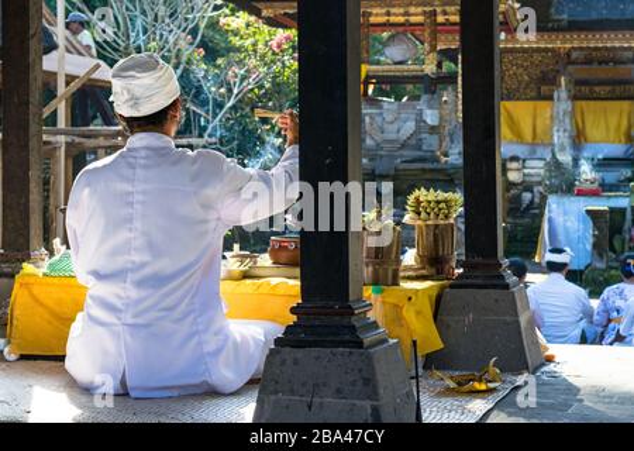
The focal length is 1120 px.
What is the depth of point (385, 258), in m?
6.527
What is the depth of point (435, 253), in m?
7.230
